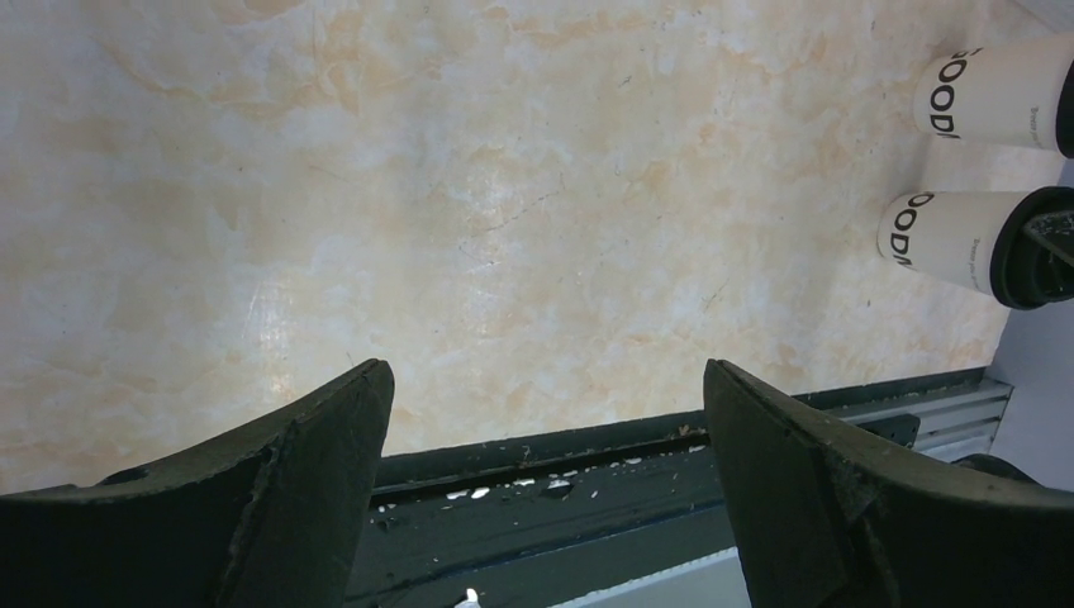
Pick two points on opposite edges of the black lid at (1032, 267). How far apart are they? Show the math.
Actual span ≈ 8.4 cm
Opposite edges: (1032, 193), (1032, 308)
Span in the image = 308 - 193 = 115 px
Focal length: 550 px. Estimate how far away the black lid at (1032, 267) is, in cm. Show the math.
Depth = focal length · actual span / span in the image = 550 · 8.4 / 115 = 40.2 cm
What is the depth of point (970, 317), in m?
0.602
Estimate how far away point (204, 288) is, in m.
0.256
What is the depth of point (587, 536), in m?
0.420
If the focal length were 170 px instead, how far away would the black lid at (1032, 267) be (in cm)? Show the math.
Depth = focal length · actual span / span in the image = 170 · 8.4 / 115 = 12.4 cm
